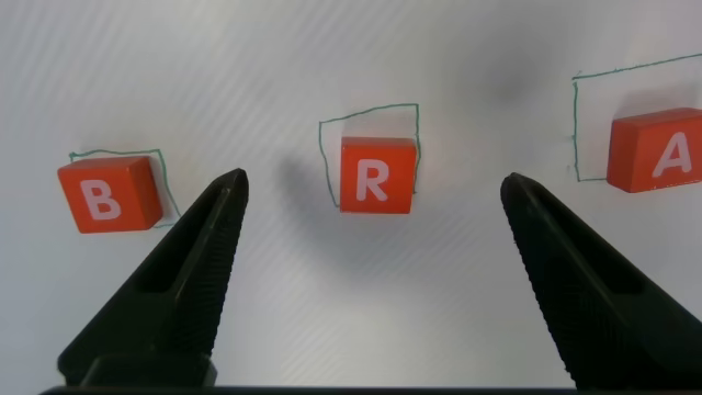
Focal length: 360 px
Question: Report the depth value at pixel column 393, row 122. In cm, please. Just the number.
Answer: 15

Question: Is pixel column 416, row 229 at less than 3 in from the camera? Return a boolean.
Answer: false

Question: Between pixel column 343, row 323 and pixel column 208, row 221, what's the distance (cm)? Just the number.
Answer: 11

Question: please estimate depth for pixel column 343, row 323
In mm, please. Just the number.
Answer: 187

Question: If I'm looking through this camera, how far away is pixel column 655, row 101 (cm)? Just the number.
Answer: 15

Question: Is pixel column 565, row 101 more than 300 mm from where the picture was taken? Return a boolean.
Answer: false

